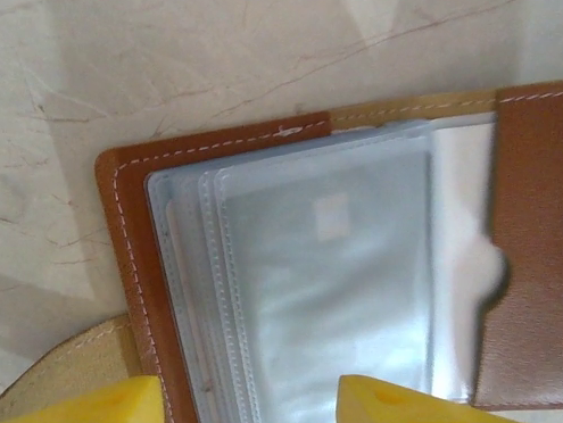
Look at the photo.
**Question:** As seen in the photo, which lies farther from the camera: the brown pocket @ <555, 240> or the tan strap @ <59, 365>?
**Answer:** Out of the brown pocket @ <555, 240> and the tan strap @ <59, 365>, the one further from the camera is the brown pocket.

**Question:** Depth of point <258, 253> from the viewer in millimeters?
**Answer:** In camera coordinates, point <258, 253> has a depth of 102 mm.

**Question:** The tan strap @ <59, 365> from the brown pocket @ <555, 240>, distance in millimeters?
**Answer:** Measured point to point, the tan strap @ <59, 365> and the brown pocket @ <555, 240> are 136 mm apart.

